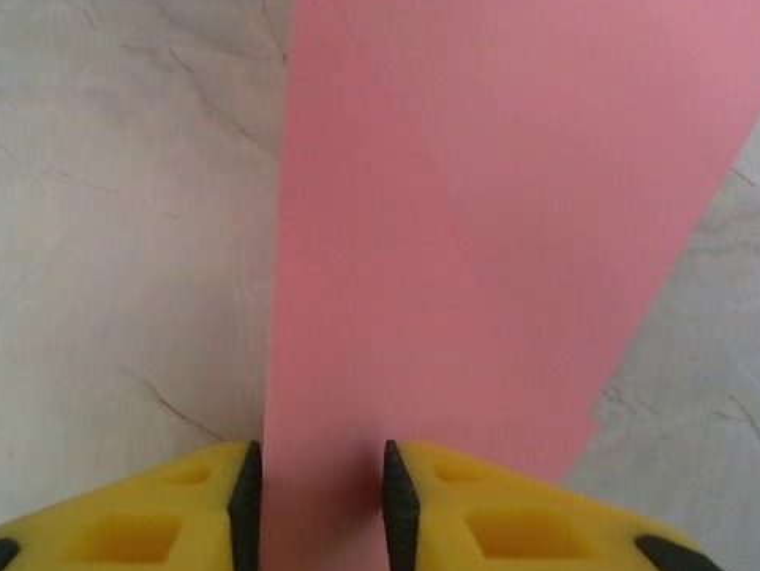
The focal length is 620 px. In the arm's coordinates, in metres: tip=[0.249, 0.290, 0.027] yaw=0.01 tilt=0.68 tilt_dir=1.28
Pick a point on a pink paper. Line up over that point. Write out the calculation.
Pink paper: at (533, 86)
Where the gripper would land: (313, 466)
Error right in the image ≈ 0.043 m
Error up in the image ≈ 0.068 m
Image right, in the arm's axes = (cos(yaw), sin(yaw)) = (cos(0.01), sin(0.01)) = (1.000, 0.010)
Image up, in the arm's axes = (-sin(yaw), cos(yaw)) = (-0.010, 1.000)
Move = error right × image right + error up × image up = 0.043 × (1.000, 0.010) + 0.068 × (-0.010, 1.000) = (0.042, 0.068) m
Target = tip + move = (0.249, 0.290) + (0.042, 0.068) = (0.291, 0.358) m
Distance to move = √(0.042² + 0.068²) = 0.080 m
Lined up already (within 0.02 m)? 0.080 ≥ 0.02, so no
